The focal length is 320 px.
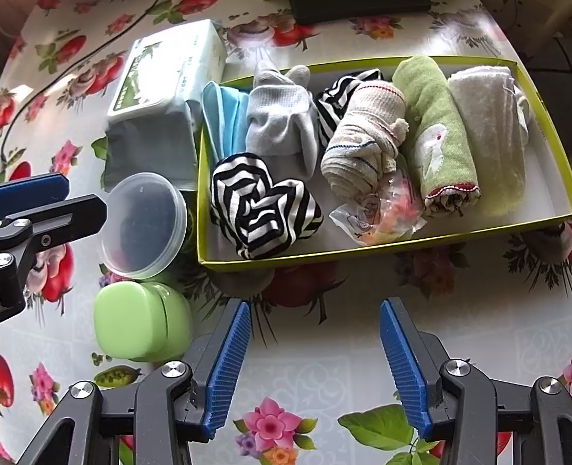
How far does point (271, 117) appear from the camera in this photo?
21.3 cm

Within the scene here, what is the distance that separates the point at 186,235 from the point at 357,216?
0.109 metres

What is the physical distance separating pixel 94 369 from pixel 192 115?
0.766 feet

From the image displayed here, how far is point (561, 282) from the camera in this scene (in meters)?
0.186

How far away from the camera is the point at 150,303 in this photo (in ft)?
0.588

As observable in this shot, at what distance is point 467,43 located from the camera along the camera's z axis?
26.6cm

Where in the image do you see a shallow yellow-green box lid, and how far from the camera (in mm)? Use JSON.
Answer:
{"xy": [571, 186], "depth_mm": 174}

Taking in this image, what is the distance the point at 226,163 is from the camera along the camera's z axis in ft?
0.685

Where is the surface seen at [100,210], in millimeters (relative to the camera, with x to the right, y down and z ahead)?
(-90, -10, 138)

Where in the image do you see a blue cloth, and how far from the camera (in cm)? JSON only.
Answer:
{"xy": [224, 112], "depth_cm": 23.6}

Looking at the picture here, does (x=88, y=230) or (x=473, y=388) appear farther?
(x=88, y=230)

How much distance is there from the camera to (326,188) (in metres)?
0.230

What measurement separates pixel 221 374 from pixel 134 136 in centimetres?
20.9

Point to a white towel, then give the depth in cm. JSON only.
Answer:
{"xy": [492, 118], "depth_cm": 17.1}

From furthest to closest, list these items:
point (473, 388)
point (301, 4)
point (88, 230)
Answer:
point (301, 4)
point (88, 230)
point (473, 388)

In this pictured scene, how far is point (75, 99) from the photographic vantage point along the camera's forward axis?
34.2 cm

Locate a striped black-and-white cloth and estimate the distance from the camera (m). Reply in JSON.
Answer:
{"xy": [261, 207], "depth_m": 0.200}

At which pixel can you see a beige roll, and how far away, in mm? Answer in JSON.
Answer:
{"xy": [361, 139], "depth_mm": 183}

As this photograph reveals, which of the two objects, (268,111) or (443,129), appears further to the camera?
(268,111)

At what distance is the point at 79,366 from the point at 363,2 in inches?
18.80

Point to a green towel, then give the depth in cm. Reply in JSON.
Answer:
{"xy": [440, 144], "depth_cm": 17.8}

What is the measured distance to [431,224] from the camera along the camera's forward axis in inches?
8.22

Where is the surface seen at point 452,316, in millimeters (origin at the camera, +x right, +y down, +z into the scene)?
(115, 60, 199)
